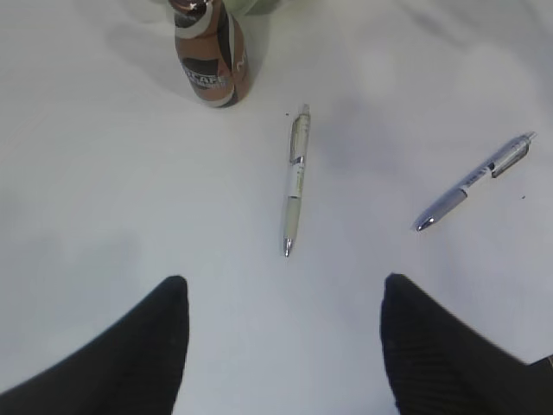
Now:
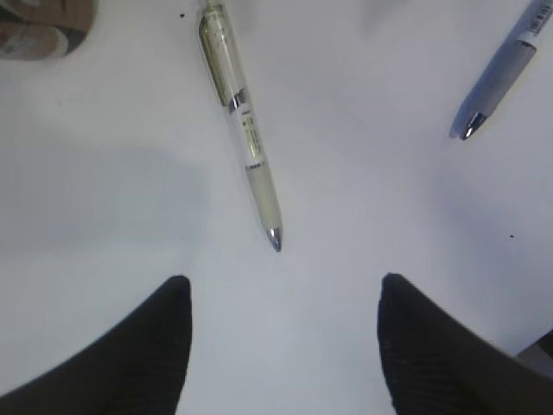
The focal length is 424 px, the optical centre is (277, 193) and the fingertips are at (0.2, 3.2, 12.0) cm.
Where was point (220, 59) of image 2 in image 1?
[299, 137]
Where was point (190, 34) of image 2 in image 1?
[287, 125]
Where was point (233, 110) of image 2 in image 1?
[295, 164]
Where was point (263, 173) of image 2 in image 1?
[297, 203]
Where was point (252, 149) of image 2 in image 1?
[297, 188]
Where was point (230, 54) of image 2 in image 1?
[305, 137]
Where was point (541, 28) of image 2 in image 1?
[470, 185]
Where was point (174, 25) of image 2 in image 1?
[281, 117]
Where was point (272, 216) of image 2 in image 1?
[292, 231]
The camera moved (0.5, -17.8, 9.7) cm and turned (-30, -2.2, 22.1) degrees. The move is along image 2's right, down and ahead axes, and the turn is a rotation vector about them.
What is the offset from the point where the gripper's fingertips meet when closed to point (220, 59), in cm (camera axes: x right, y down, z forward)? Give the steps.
In image 1: (299, 137)
Lens distortion: small
With the camera's turn undone = (299, 137) rotated by (30, 2.2, -22.1) degrees = (244, -136)
Shift in y = -136 - 59 = -195 px
Pixels from centre = -136 - 193 = -329 px
Depth = (focal length * move down - pixels from centre * move ahead) / shift = (424 * (-17.8) - (-329) * 9.7) / (-195) = (-7547.2 - (-3191.3)) / (-195) = -4355.9 / (-195) = 22.3 cm
Right of the camera = (x - centre x) * depth / focal length = (220 - 277) * 22.3 / 424 = -3.0 cm
Down from the camera = (y - centre y) * depth / focal length = (59 - 193) * 22.3 / 424 = -7.0 cm
Offset = (right, down, depth) - fingertips = (-3.0, -7.0, 22.3) - (0.2, 3.2, 12.0) = (-3.2, -10.2, 10.3) cm
Between the fingers? no
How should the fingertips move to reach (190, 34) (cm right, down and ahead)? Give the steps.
In image 1: (287, 125)
Lens distortion: small
With the camera's turn undone = (287, 125) rotated by (30, 2.2, -22.1) degrees = (224, -147)
Shift in y = -147 - 34 = -181 px
Pixels from centre = -147 - 193 = -340 px
Depth = (focal length * move down - pixels from centre * move ahead) / shift = (424 * (-17.8) - (-340) * 9.7) / (-181) = (-7547.2 - (-3298)) / (-181) = -4249.2 / (-181) = 23.5 cm
Right of the camera = (x - centre x) * depth / focal length = (190 - 277) * 23.5 / 424 = -4.8 cm
Down from the camera = (y - centre y) * depth / focal length = (34 - 193) * 23.5 / 424 = -8.8 cm
Offset = (right, down, depth) - fingertips = (-4.8, -8.8, 23.5) - (0.2, 3.2, 12.0) = (-5.0, -12.0, 11.5) cm
Between the fingers? no
